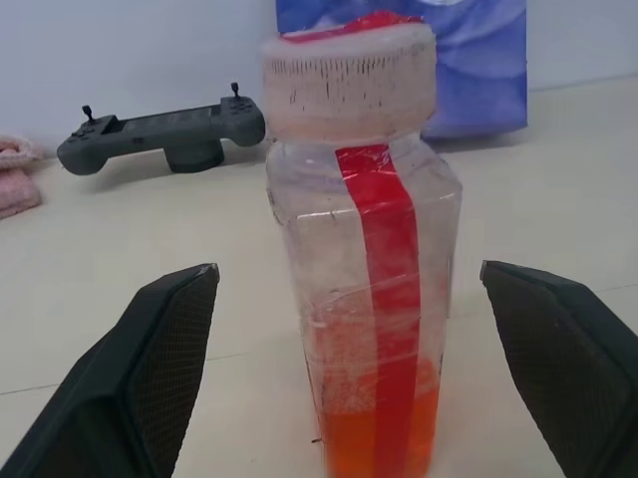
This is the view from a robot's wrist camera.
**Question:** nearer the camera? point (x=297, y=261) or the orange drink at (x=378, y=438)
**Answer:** point (x=297, y=261)

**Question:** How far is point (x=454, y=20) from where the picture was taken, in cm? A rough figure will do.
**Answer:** 37 cm

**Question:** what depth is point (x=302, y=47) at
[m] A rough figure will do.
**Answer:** 0.08 m

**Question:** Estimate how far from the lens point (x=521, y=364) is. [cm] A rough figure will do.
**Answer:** 8 cm

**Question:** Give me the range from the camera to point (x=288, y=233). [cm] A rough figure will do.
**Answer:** 8 cm

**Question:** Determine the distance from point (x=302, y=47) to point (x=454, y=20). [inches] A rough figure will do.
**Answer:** 14 in

